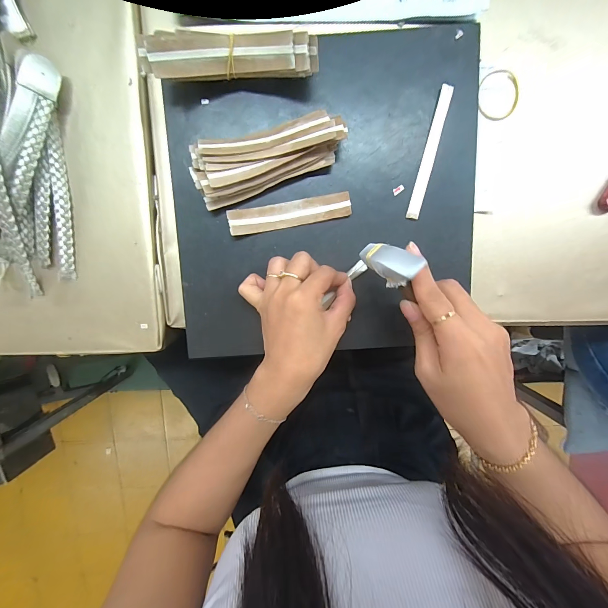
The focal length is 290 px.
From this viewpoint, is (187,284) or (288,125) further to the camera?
(187,284)

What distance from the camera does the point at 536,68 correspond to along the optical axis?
29.1cm

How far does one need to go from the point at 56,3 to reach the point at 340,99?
0.29m

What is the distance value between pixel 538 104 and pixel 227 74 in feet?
1.02

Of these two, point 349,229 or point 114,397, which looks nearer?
point 349,229

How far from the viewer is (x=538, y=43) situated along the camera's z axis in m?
0.29

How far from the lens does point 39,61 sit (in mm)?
269

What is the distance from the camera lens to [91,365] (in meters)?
1.01

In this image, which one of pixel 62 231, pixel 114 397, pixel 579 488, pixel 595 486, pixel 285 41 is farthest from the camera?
pixel 595 486

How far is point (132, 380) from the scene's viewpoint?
110.9 cm

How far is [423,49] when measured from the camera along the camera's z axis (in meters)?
0.27

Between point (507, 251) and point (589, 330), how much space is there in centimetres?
32.7

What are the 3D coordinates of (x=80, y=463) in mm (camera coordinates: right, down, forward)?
(-895, 638, 1164)

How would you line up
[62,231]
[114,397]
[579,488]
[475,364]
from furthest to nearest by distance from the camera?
1. [114,397]
2. [62,231]
3. [579,488]
4. [475,364]

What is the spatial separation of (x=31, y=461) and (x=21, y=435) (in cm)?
8.4

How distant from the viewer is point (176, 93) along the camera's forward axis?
0.903 feet

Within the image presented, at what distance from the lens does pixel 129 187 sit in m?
0.31

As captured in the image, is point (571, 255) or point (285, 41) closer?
point (285, 41)

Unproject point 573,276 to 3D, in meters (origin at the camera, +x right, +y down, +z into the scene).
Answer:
(0.309, -0.031, 0.333)

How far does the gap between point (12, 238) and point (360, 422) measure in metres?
0.43

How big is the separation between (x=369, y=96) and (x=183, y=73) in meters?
0.17

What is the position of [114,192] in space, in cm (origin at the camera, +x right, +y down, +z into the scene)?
(-20.1, -11.8, 30.8)

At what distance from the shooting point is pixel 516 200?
1.016 ft
